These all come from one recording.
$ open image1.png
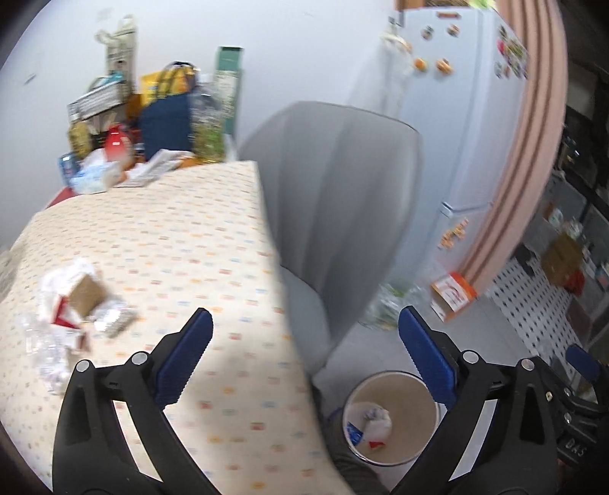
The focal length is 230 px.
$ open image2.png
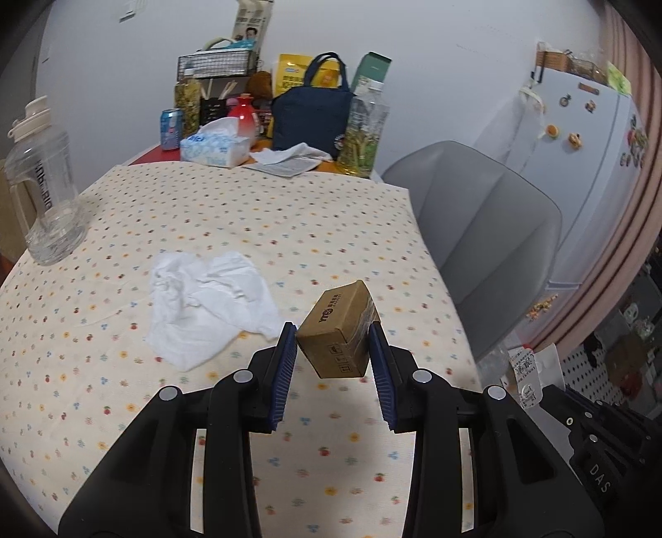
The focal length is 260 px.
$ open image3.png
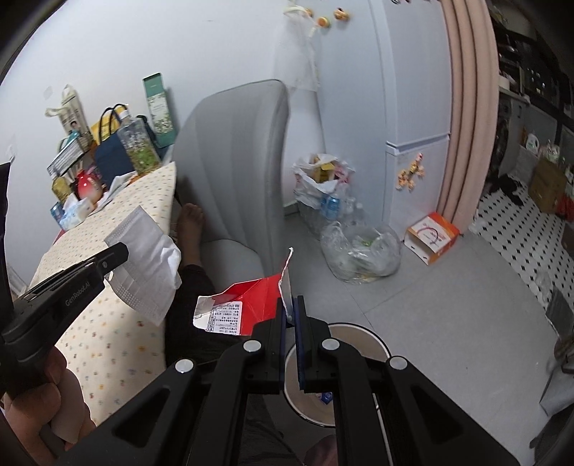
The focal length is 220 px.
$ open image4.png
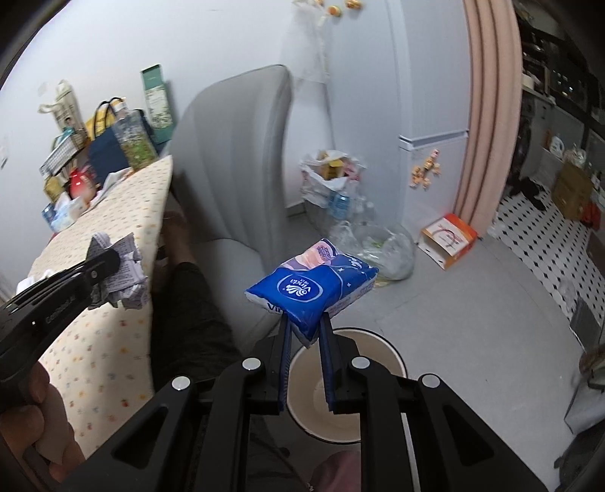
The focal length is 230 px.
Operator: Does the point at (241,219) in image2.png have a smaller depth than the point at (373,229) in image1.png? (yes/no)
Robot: yes
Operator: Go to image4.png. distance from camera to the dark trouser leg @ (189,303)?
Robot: approximately 16.9 inches
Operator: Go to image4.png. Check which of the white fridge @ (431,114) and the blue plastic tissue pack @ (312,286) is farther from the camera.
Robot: the white fridge
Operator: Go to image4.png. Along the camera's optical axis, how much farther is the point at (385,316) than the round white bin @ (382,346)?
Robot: approximately 17.9 inches
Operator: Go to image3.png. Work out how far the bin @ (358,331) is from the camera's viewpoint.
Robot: approximately 18.0 inches
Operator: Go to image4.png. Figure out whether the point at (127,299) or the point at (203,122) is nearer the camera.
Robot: the point at (127,299)
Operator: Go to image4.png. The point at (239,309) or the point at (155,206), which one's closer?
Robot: the point at (155,206)
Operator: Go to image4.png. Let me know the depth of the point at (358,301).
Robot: approximately 37.7 inches
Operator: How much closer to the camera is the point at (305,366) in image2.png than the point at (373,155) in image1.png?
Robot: 8.8 inches
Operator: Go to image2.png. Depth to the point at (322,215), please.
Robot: approximately 15.4 inches
